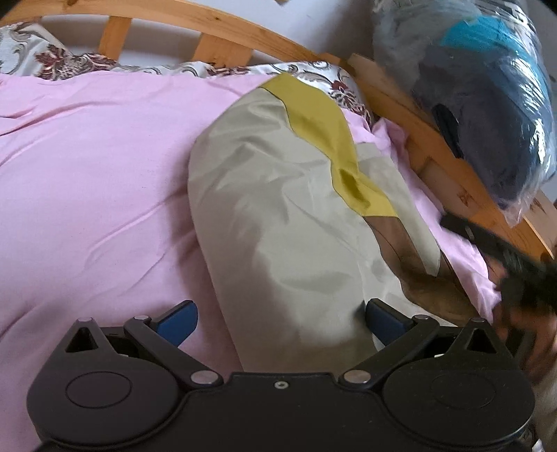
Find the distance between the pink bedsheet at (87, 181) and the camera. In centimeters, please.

It's roughly 17.1 centimeters from the lens.

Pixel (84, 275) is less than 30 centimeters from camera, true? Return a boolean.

True

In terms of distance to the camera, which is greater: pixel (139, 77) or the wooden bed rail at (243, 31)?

It's the wooden bed rail at (243, 31).

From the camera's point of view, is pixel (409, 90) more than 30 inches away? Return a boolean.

False

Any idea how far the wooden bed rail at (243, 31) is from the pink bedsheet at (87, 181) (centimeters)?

Just about 43.1 centimeters.

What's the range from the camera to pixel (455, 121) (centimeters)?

I'd estimate 33.3 centimeters.

